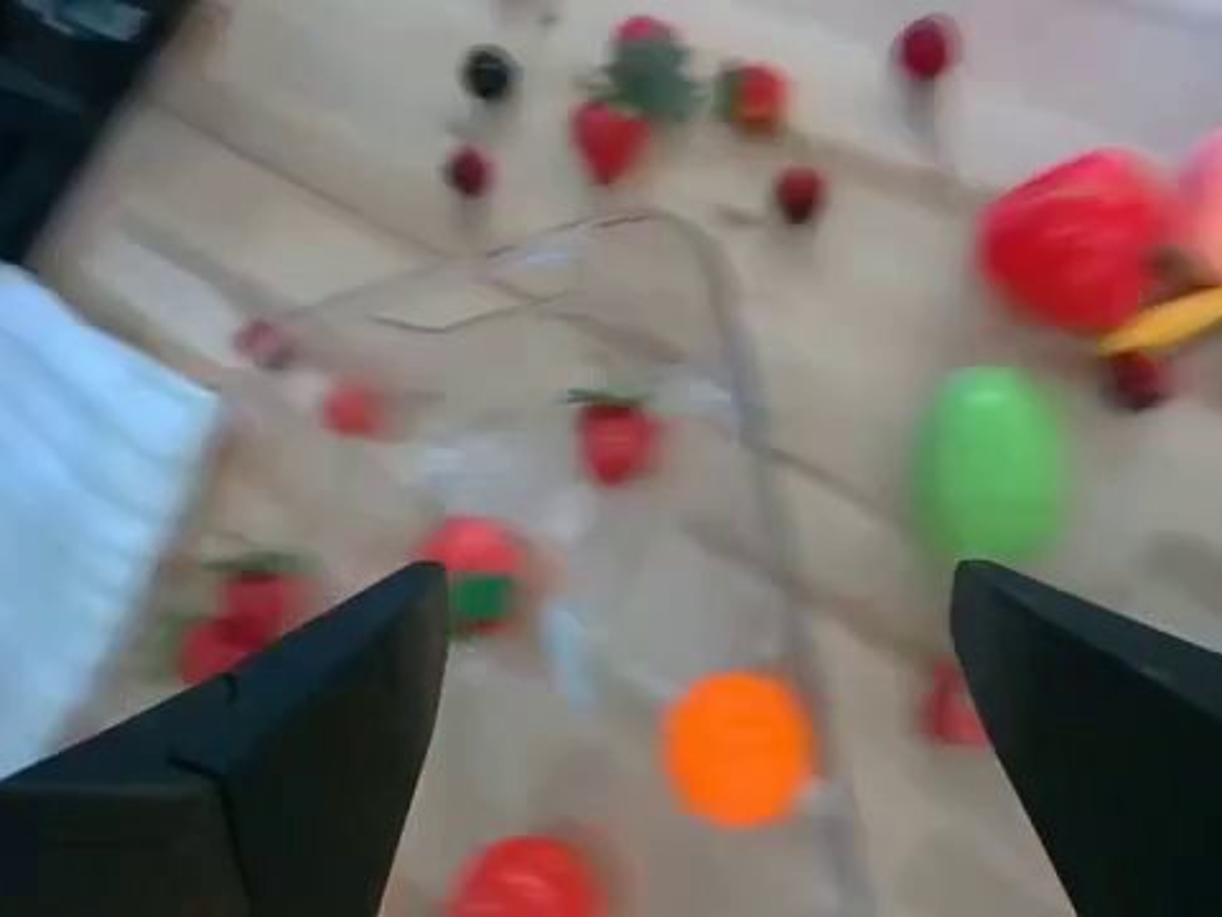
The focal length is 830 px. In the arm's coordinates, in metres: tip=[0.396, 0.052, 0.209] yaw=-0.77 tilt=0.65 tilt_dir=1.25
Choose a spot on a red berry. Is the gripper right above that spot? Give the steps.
Red berry: pixel (798, 187)
Going straight down, the gripper lands at: (856, 619)
Offset right in the image ≈ -0.013 m
Offset up in the image ≈ 0.170 m
Image right, in the arm's axes = (cos(yaw), sin(yaw)) = (cos(-0.77), sin(-0.77)) = (0.718, -0.696)
Image up, in the arm's axes = (-sin(yaw), cos(yaw)) = (0.696, 0.718)
Move = offset right * image right + offset up * image up = -0.013 * (0.718, -0.696) + 0.170 * (0.696, 0.718) = (0.109, 0.131) m
Target = tip + move = (0.396, 0.052) + (0.109, 0.131) = (0.505, 0.183) m
Distance to move = sqrt(0.109^2 + 0.131^2) = 0.170 m
Lined up (within 0.02 m)? 0.170 >= 0.02, so no
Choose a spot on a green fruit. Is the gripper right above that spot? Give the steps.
Green fruit: pixel (991, 472)
Going straight down, the gripper lands at: (856, 619)
Offset right in the image ≈ 0.049 m
Offset up in the image ≈ 0.046 m
Image right, in the arm's axes = (cos(yaw), sin(yaw)) = (cos(-0.77), sin(-0.77)) = (0.718, -0.696)
Image up, in the arm's axes = (-sin(yaw), cos(yaw)) = (0.696, 0.718)
Move = offset right * image right + offset up * image up = 0.049 * (0.718, -0.696) + 0.046 * (0.696, 0.718) = (0.067, -0.001) m
Target = tip + move = (0.396, 0.052) + (0.067, -0.001) = (0.463, 0.051) m
Distance to move = sqrt(0.067^2 + (-0.001)^2) = 0.067 m
Lined up (within 0.02 m)? 0.067 >= 0.02, so no
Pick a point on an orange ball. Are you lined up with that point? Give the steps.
Orange ball: pixel (737, 724)
Going straight down, the gripper lands at: (856, 619)
Offset right in the image ≈ -0.038 m
Offset up in the image ≈ -0.035 m
Image right, in the arm's axes = (cos(yaw), sin(yaw)) = (cos(-0.77), sin(-0.77)) = (0.718, -0.696)
Image up, in the arm's axes = (-sin(yaw), cos(yaw)) = (0.696, 0.718)
Move = offset right * image right + offset up * image up = -0.038 * (0.718, -0.696) + (-0.035) * (0.696, 0.718) = (-0.052, 0.001) m
Target = tip + move = (0.396, 0.052) + (-0.052, 0.001) = (0.344, 0.053) m
Distance to move = sqrt((-0.052)^2 + 0.001^2) = 0.052 m
Lined up (within 0.02 m)? 0.052 >= 0.02, so no
